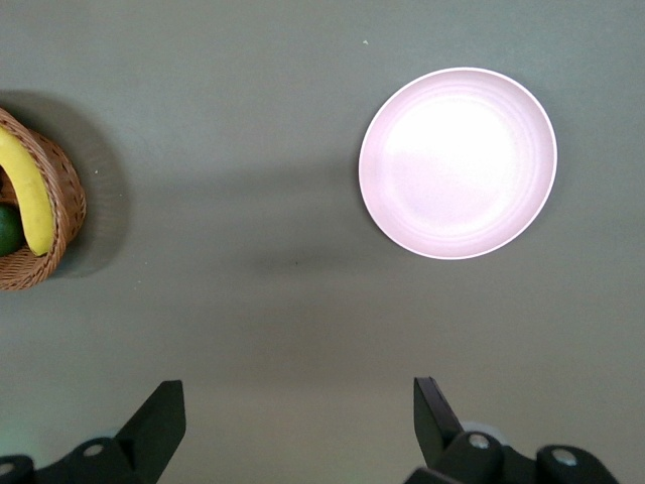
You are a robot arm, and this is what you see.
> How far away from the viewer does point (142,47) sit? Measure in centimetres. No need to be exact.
approximately 45 centimetres
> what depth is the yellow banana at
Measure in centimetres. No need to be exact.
approximately 47 centimetres
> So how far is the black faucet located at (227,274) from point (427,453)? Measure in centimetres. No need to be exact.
This image doesn't seem to have a black faucet in it.
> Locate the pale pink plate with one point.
(457,163)
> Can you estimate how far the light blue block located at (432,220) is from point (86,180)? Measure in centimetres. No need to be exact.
This photo doesn't show any light blue block.
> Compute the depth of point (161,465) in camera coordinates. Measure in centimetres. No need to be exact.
approximately 13 centimetres
